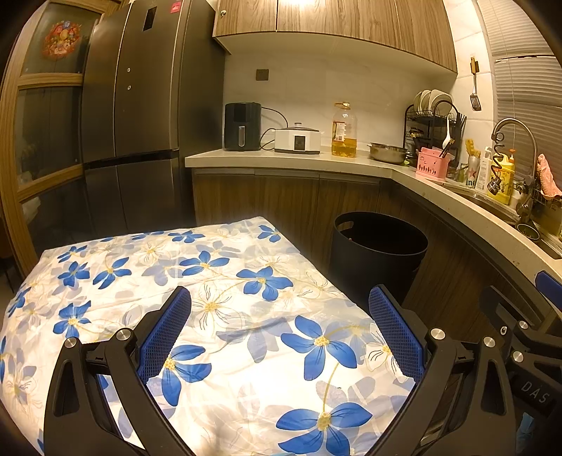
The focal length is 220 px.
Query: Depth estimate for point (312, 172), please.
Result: Roughly 93.6cm.
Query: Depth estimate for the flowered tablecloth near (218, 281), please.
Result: Roughly 36.4cm.
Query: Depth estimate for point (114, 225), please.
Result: Roughly 97.8cm.
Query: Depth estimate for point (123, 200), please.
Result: Roughly 91.0cm.
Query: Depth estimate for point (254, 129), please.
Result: Roughly 118.8cm.
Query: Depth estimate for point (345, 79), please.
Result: Roughly 117.8cm.
